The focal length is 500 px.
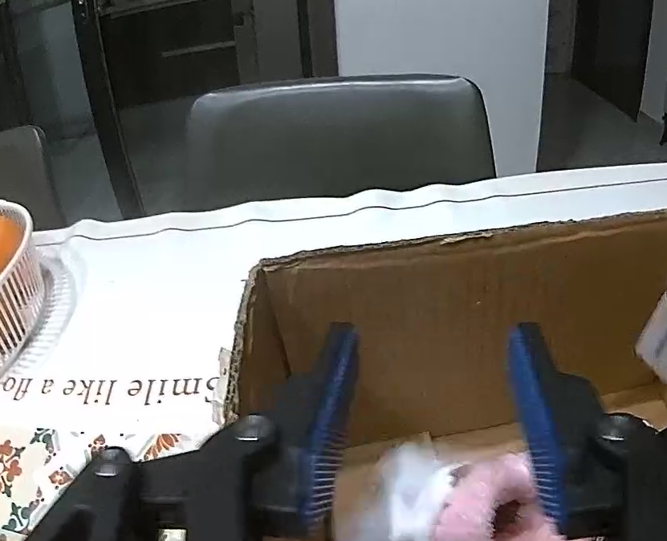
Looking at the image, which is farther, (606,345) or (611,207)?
(611,207)

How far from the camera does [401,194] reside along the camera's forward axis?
530 millimetres

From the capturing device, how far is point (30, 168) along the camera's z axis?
57.1cm

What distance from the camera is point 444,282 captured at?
0.678ft

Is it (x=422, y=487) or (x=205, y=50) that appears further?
(x=205, y=50)

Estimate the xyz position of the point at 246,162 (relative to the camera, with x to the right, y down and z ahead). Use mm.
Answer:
(-105, -124, 565)

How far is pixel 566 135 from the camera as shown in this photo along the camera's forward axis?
2294mm

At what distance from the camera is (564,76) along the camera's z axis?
10.077 ft

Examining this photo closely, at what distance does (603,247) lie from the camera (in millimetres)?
199

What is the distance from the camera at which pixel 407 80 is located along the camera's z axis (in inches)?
21.25

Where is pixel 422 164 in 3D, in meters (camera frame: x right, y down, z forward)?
(0.101, -0.121, 0.549)

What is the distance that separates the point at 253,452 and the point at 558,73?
3.68 metres

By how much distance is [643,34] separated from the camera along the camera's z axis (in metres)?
2.12

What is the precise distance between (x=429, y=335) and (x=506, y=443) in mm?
104

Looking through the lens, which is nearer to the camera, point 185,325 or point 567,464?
point 567,464

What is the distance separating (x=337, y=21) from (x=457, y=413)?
1.15m

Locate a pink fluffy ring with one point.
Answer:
[504, 532]

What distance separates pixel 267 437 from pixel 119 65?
354.2 cm
